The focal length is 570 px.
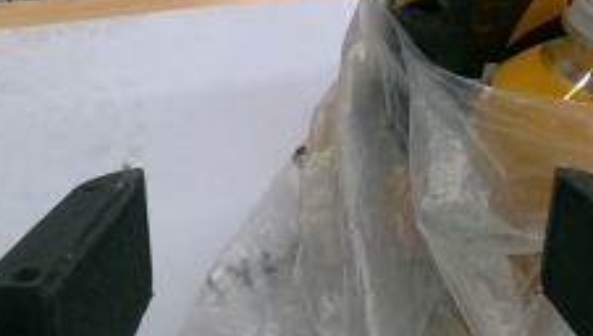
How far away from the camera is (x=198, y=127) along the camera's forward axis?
13.24 inches

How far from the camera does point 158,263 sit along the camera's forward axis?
25.9cm

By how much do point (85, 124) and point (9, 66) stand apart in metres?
0.08

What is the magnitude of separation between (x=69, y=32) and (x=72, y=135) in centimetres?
12.0

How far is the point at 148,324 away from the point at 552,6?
18.9 centimetres

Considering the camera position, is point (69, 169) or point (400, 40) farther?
point (69, 169)

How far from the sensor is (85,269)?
0.236 ft

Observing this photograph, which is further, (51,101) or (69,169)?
(51,101)

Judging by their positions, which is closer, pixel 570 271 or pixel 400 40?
pixel 570 271

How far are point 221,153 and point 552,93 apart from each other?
0.21 metres

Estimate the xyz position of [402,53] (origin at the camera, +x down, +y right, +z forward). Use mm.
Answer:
(-35, 33, 177)

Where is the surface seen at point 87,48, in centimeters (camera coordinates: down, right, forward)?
(-8.2, -14.4, 39.0)

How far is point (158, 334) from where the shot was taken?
232 millimetres

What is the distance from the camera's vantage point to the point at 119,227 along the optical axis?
0.08 metres

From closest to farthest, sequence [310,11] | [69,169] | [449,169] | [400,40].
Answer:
[449,169], [400,40], [69,169], [310,11]

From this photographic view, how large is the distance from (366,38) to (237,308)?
0.12m

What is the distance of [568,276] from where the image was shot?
89mm

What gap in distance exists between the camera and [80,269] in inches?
2.76

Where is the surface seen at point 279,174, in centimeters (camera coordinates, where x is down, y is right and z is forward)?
(0.3, -0.9, 30.4)

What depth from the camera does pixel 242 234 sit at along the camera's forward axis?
0.27 m

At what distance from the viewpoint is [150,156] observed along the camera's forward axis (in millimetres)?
314

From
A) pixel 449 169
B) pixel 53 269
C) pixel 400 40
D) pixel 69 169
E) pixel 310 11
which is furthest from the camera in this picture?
pixel 310 11

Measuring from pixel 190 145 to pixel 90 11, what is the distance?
194 mm
